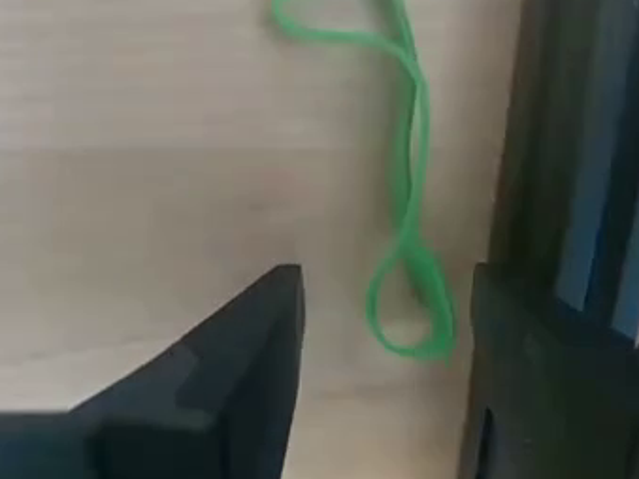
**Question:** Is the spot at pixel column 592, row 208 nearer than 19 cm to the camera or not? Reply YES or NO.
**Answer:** YES.

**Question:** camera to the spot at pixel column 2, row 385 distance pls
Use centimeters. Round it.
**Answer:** The camera is 10 cm from the spot at pixel column 2, row 385.

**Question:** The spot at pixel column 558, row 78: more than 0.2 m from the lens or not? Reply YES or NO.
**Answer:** NO.

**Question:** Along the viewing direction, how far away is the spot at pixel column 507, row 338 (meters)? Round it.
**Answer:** The spot at pixel column 507, row 338 sits about 0.09 m away.

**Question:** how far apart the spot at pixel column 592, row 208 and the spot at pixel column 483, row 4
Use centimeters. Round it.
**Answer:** The distance is about 4 cm.

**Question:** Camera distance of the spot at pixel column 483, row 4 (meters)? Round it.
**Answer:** I'd say 0.10 m.

